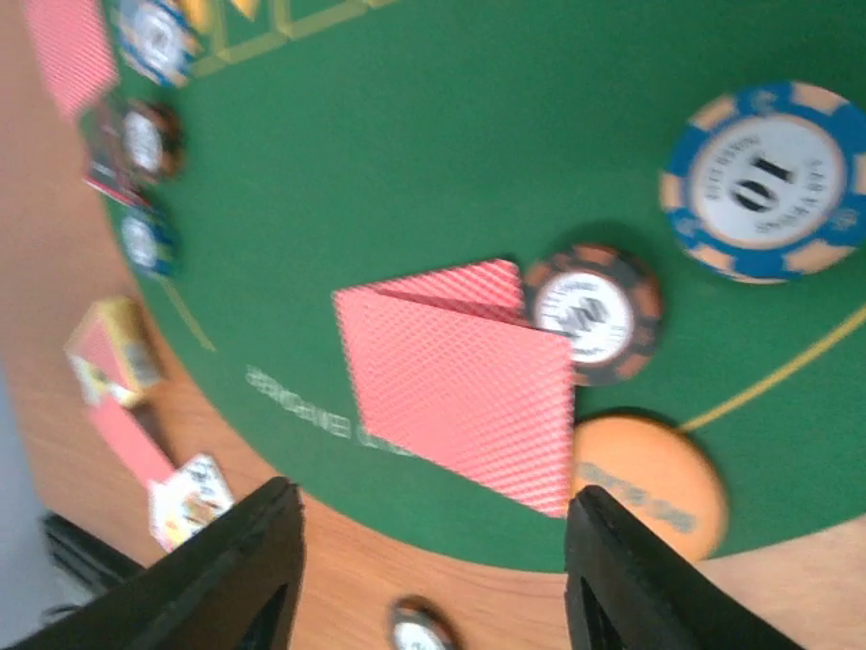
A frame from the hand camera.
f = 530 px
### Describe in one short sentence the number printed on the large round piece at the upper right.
It has the number 10 printed in dark digits at its centre.

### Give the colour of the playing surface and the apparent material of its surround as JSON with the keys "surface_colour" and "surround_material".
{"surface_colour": "green", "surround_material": "wood"}

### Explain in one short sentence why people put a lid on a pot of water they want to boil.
A lid traps heat and steam, so the water boils sooner.

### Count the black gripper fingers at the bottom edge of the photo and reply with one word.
Two

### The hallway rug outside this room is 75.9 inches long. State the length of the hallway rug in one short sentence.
The hallway rug is 75.9 inches long.

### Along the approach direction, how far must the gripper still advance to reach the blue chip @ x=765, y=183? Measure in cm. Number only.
4.6

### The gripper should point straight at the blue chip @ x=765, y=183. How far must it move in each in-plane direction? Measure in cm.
7.0 to the right, 5.0 up

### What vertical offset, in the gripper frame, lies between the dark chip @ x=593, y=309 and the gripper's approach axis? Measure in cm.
1.2 up

